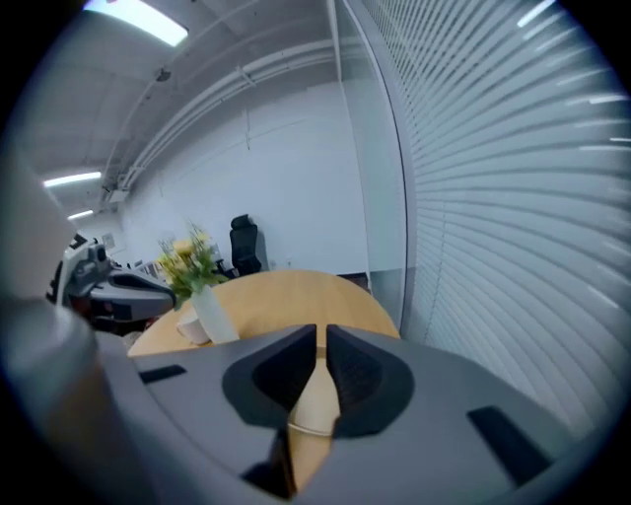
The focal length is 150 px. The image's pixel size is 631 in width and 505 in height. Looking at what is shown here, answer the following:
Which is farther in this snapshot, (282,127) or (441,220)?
(282,127)

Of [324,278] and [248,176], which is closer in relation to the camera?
[324,278]

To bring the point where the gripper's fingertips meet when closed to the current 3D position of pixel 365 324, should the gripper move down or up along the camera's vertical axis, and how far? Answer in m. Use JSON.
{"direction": "down", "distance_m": 0.158}

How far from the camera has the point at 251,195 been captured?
1919 millimetres

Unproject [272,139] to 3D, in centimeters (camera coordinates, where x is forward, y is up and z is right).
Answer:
(164.0, 145.3, -58.1)

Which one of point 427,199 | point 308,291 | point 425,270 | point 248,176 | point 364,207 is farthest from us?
point 248,176

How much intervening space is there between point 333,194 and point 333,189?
0.188 feet

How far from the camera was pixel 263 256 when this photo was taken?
2201 mm

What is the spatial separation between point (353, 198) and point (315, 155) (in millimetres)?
695

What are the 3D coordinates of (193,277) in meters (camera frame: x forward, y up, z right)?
(0.262, -0.058, -0.264)

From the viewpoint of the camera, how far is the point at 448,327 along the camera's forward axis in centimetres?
26.7

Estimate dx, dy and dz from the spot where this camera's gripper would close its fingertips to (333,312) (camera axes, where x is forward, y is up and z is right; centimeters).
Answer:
(35.3, -14.6, 6.1)

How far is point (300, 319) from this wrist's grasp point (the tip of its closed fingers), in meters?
0.387

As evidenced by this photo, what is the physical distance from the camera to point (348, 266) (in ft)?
6.337

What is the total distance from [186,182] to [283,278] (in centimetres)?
287.2

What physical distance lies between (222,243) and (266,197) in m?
1.139

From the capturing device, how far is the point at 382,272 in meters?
0.967

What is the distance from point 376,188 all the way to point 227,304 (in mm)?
1008

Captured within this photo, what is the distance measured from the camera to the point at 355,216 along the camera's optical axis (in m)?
1.670

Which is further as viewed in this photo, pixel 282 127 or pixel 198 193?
pixel 198 193

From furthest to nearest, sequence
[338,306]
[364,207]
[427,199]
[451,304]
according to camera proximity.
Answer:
[364,207]
[338,306]
[427,199]
[451,304]

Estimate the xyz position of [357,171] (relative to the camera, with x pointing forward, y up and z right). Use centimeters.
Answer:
(151.1, 88.4, 44.8)

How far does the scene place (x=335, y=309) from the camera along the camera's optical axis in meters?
0.473

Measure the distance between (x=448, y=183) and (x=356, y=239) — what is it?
153.8 centimetres

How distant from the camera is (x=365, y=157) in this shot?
0.975m

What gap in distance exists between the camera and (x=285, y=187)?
1.810m

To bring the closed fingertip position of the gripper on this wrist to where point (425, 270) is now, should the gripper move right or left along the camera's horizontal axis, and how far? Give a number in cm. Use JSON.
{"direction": "right", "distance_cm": 33.6}
